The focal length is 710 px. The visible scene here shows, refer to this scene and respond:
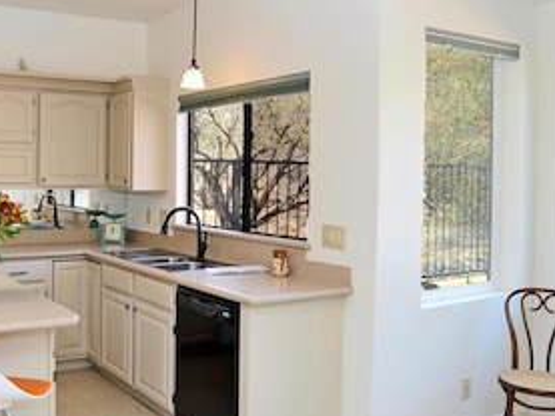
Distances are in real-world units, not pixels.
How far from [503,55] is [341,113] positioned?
3.59ft

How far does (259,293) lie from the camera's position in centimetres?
329

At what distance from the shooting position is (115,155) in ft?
16.9

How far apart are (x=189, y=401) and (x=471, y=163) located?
6.62 feet

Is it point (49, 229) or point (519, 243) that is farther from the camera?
point (49, 229)

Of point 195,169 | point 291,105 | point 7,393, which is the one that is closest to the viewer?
point 7,393

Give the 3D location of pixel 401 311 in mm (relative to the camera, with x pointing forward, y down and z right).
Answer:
(3488, 499, 583)

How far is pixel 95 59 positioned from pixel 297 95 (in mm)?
2028

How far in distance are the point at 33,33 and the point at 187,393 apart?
2972 millimetres

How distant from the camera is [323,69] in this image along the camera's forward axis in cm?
367

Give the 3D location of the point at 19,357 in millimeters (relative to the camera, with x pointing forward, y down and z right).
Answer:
(2688, 595, -1031)

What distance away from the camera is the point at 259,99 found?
4.22 metres

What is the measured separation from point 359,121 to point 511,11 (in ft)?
4.01

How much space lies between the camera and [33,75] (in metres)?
4.80

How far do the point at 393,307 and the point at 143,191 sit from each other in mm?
2241

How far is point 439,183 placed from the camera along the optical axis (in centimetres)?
391

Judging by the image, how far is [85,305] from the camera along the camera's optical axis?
478 cm

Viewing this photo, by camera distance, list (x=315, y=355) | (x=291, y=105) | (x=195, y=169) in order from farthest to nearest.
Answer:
(x=195, y=169)
(x=291, y=105)
(x=315, y=355)

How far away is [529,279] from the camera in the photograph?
4.25 m

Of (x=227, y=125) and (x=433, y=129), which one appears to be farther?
(x=227, y=125)

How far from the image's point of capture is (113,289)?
4404mm

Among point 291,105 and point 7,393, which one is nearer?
point 7,393

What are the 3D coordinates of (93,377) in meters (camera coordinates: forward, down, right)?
(4.67, 1.16, -1.26)
